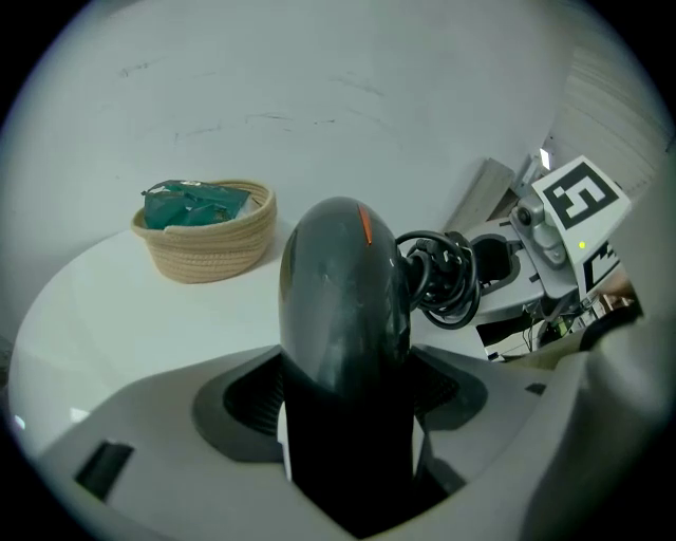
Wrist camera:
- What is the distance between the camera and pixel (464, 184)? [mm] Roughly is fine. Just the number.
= 516
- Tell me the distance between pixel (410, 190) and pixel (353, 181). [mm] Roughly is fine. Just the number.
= 213
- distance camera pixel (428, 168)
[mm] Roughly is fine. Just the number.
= 416
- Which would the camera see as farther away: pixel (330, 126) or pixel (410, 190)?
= pixel (410, 190)
